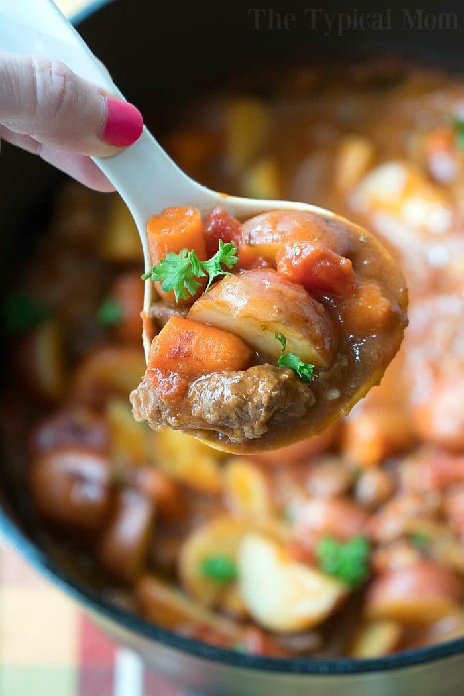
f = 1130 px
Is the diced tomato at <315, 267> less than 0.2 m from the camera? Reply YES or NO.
NO.
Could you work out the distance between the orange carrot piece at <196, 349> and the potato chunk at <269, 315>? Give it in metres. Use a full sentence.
The direct distance between the orange carrot piece at <196, 349> and the potato chunk at <269, 315> works out to 0.021 m.
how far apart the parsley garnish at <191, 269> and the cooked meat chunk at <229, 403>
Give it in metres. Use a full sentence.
Measured in 3D, the distance from the parsley garnish at <191, 269> to the cooked meat chunk at <229, 403> is 0.038 m.
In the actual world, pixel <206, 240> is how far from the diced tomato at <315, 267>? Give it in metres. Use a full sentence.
The distance of pixel <206, 240> from the diced tomato at <315, 267> is about 0.037 m.
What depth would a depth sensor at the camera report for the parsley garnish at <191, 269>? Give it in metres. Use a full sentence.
Measured from the camera, the parsley garnish at <191, 269> is 0.294 m away.
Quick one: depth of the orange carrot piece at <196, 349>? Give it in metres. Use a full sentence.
As far as I can tell, the orange carrot piece at <196, 349> is 0.287 m from the camera.
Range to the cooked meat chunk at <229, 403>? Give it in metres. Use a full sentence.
In this image, the depth of the cooked meat chunk at <229, 403> is roughly 0.279 m.
